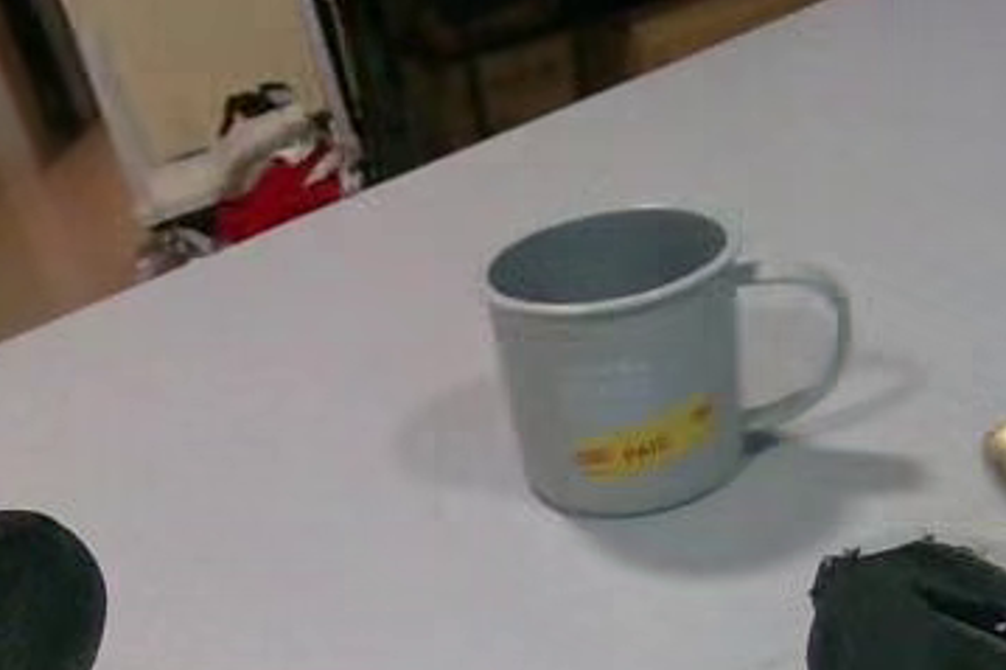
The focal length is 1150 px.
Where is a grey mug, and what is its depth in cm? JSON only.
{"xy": [623, 360], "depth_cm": 33.8}
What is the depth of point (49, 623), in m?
0.089
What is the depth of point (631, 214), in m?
0.386
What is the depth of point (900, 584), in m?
0.084
